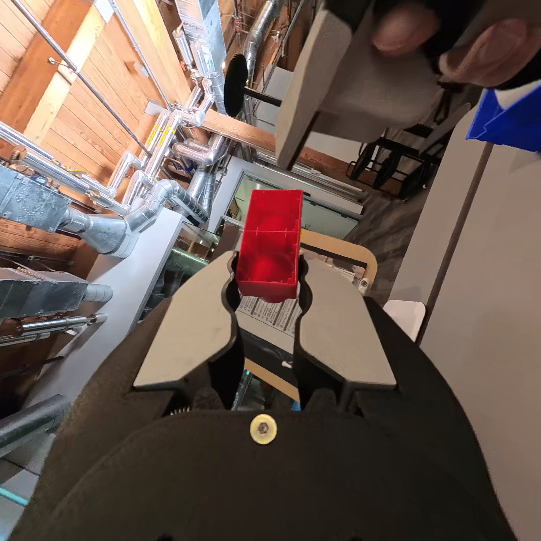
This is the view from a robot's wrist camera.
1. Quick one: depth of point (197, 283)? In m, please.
roughly 0.100m
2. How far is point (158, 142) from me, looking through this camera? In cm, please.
roughly 268.5cm
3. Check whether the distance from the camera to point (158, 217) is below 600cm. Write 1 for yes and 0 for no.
1
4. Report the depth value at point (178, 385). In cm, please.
roughly 6.2cm
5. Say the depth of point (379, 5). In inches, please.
roughly 3.3in
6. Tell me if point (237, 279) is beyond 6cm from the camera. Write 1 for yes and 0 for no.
1
